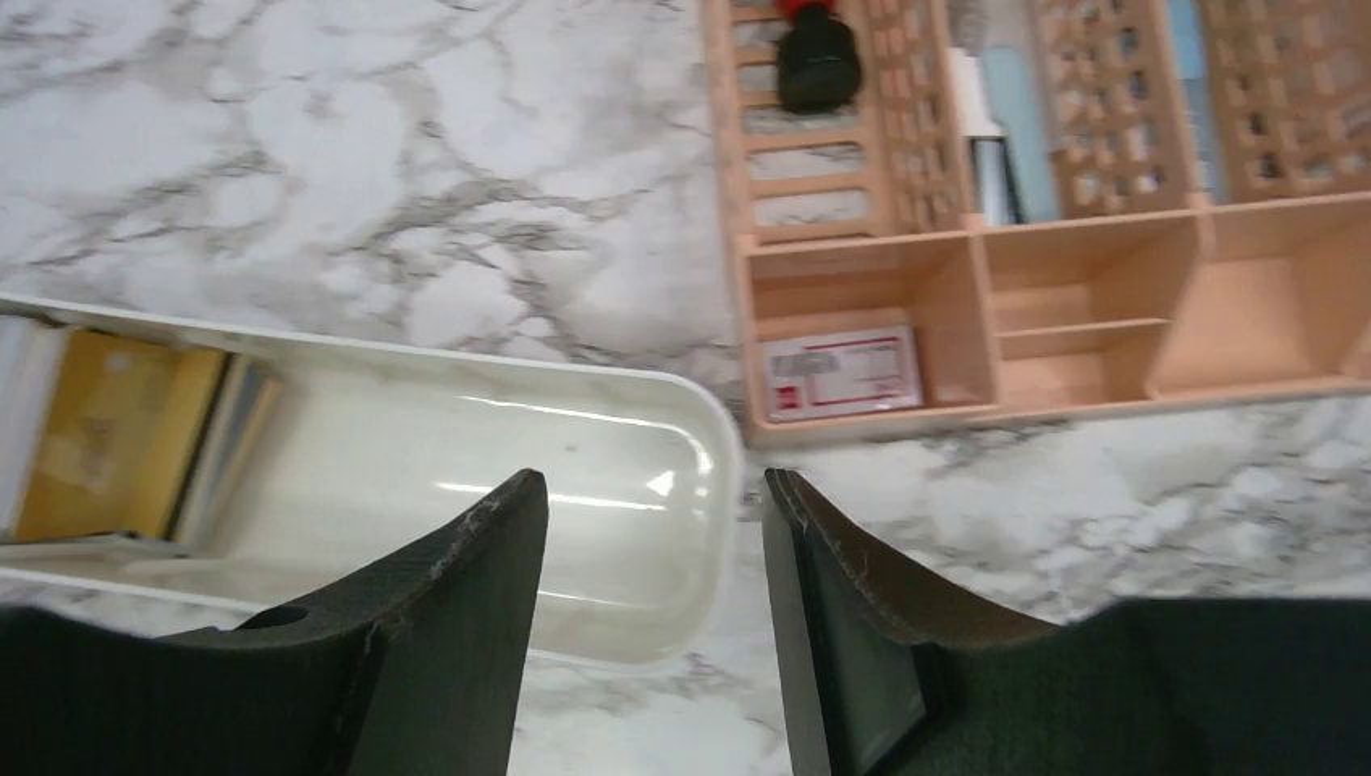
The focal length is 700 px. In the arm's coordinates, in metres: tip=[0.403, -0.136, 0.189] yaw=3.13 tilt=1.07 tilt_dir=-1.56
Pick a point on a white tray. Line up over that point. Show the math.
White tray: pixel (406, 424)
Going straight down, the gripper lands at: (682, 511)
Error right in the image ~ -0.129 m
Error up in the image ~ 0.040 m
Image right, in the arm's axes = (cos(yaw), sin(yaw)) = (cos(3.13), sin(3.13)) = (-1.000, 0.012)
Image up, in the arm's axes = (-sin(yaw), cos(yaw)) = (-0.012, -1.000)
Move = error right * image right + error up * image up = -0.129 * (-1.000, 0.012) + 0.040 * (-0.012, -1.000) = (0.129, -0.042) m
Target = tip + move = (0.403, -0.136) + (0.129, -0.042) = (0.532, -0.178) m
Distance to move = sqrt(0.129**2 + (-0.042)**2) = 0.136 m
Lined up already (within 0.02 m)? 0.136 >= 0.02, so no
